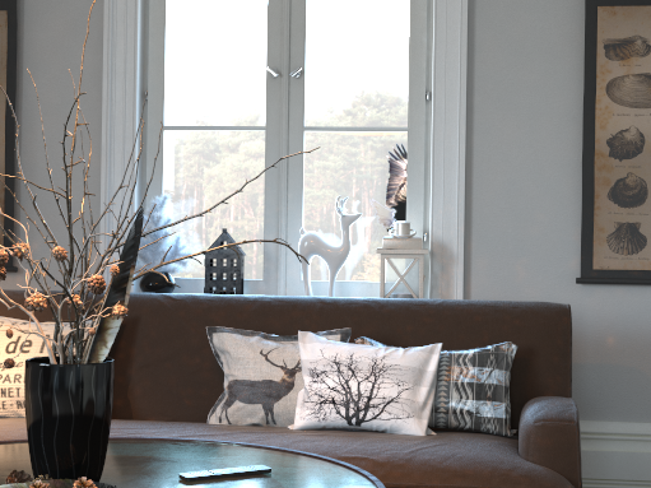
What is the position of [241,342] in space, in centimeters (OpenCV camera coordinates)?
(-26, 31, 360)

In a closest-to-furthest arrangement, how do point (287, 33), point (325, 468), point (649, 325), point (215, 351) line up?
point (325, 468)
point (215, 351)
point (649, 325)
point (287, 33)

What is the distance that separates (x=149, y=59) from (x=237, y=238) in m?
0.80

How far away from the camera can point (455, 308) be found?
3727mm

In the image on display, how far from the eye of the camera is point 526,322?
12.0ft

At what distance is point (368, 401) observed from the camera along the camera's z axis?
3.39 meters

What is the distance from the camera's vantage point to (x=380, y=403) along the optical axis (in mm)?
3386

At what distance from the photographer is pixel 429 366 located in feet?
11.4

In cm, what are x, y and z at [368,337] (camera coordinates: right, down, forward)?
(14, 31, 373)

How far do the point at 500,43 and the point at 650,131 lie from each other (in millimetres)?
658

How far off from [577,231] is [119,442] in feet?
6.71

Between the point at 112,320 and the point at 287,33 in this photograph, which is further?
the point at 287,33

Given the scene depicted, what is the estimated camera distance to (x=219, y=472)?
2.52 m

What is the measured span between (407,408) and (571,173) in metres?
1.33

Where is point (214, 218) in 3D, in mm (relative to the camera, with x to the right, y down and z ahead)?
(-438, -101, 4517)

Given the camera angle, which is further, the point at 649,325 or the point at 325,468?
the point at 649,325

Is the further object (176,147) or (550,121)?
(176,147)

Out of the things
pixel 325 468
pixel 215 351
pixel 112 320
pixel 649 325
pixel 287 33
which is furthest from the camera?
pixel 287 33

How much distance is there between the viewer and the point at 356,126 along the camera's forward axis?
174 inches

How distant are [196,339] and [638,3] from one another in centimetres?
203

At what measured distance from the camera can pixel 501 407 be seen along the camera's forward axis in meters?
3.49

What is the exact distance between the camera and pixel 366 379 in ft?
11.2

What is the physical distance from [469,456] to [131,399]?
4.21 feet
